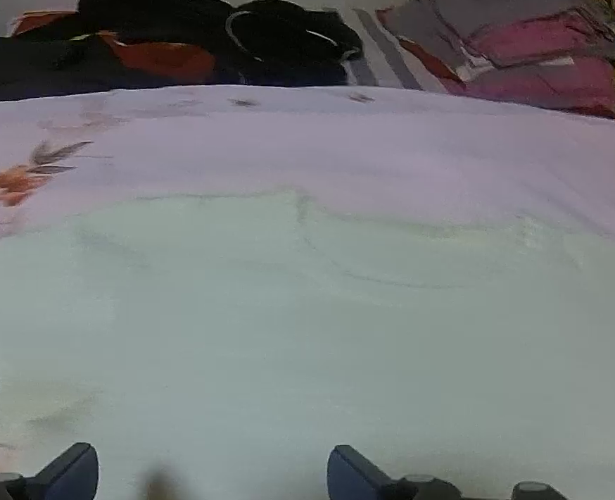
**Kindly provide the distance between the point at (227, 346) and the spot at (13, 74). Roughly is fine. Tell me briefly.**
Looks like 97 cm.

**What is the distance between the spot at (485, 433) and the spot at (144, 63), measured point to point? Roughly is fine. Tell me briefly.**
About 104 cm apart.

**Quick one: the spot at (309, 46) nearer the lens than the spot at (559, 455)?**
No

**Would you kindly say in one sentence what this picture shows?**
A pale greenish piece of fabric lies spread on a light pinkish-lilac cloth, with dark gripper parts at the bottom edge and more fabrics at the top.

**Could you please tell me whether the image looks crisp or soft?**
The image looks rather soft, with fine detail smeared.

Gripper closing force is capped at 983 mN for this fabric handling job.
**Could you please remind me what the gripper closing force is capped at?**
The gripper closing force is capped at 983 mN.

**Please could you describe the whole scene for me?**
A pale green fabric item, possibly a garment, is laid out over a light lilac-pink cloth that has a leafy orange print on the left. Behind it are black, orange, grey and pink items that look like cloth. Dark gripper parts show along the bottom edge.

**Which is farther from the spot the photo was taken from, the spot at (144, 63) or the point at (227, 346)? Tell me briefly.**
The spot at (144, 63) lies farther out.

